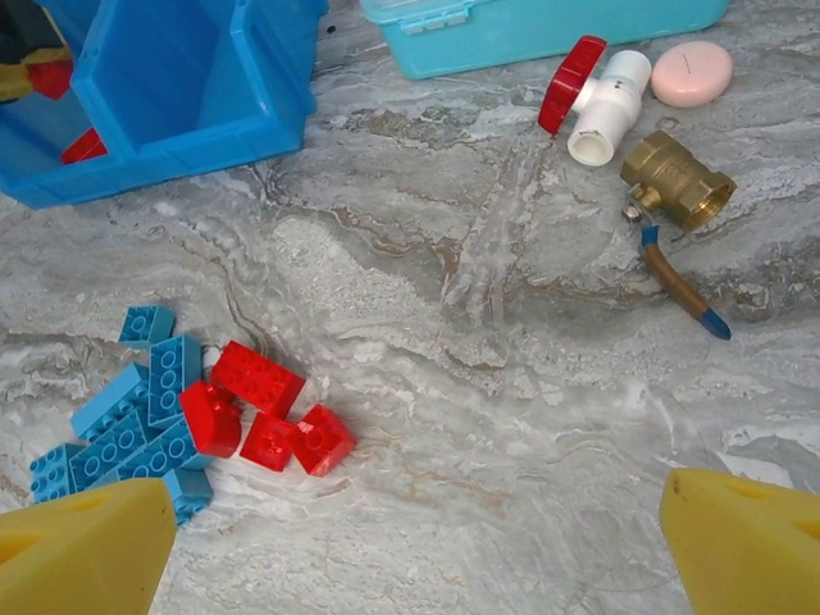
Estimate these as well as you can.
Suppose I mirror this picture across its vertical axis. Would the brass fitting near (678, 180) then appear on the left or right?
Left

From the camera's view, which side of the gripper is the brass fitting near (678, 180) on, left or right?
Right

